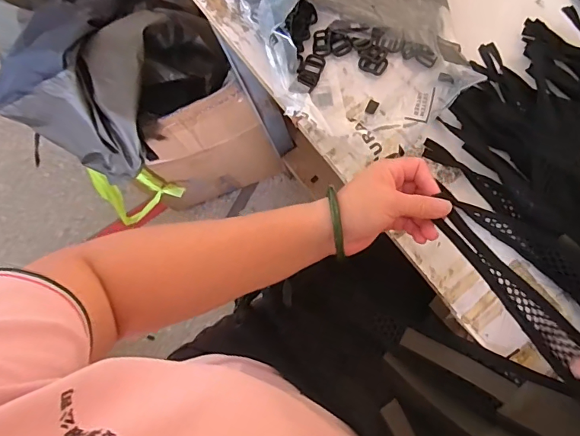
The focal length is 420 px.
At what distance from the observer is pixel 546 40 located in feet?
1.56

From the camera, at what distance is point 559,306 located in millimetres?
423

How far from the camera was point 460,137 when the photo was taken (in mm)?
481

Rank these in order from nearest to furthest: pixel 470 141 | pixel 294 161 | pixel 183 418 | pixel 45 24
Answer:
pixel 183 418 < pixel 470 141 < pixel 45 24 < pixel 294 161

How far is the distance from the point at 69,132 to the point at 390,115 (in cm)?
58.1

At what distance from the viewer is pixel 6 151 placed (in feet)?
4.70

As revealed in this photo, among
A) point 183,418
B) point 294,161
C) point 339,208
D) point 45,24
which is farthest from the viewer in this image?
point 294,161

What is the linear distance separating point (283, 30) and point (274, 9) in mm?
69

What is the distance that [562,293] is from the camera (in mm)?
425

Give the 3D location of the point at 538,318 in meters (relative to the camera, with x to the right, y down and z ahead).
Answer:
(0.244, 0.099, 0.391)

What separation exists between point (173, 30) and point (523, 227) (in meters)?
0.70

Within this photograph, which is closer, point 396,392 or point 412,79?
point 396,392

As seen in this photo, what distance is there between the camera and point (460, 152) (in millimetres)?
478

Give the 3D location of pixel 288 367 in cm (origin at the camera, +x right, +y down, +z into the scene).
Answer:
(0.4, 15.4, 47.4)

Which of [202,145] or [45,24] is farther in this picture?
[202,145]

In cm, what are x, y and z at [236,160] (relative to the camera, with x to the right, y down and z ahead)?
(-12.3, -14.8, 108.5)

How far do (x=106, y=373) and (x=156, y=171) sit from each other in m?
0.83

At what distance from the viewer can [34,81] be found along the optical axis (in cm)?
73.5

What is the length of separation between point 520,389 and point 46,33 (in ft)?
2.88

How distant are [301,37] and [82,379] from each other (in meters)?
0.44

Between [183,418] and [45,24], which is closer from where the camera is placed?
[183,418]

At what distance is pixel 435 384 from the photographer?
1.451 ft

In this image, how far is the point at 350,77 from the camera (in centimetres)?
52.3
